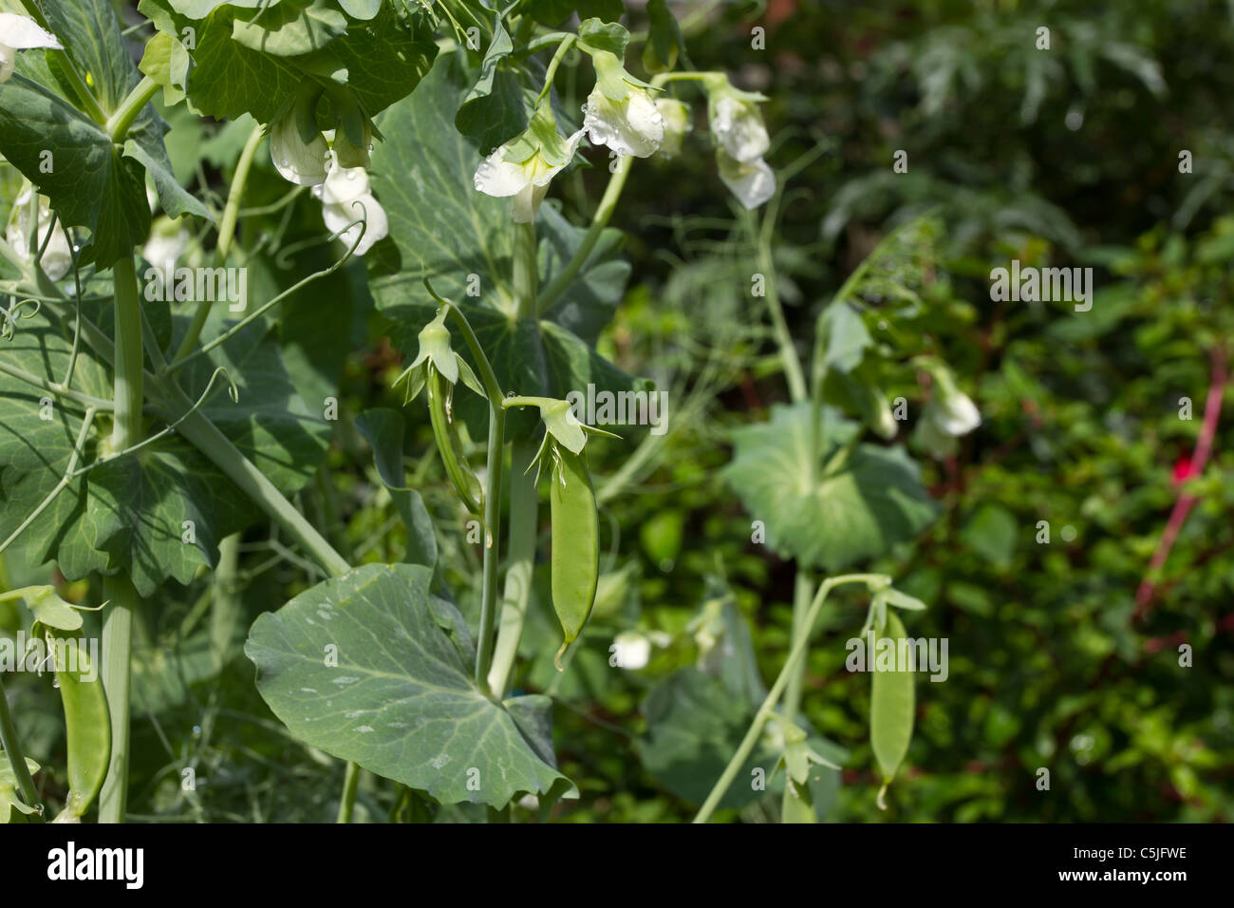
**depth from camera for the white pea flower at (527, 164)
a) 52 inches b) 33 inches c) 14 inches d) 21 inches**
c)

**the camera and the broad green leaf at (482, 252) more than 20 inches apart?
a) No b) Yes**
a)

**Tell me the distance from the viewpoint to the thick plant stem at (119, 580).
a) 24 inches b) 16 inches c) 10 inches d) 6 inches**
b)

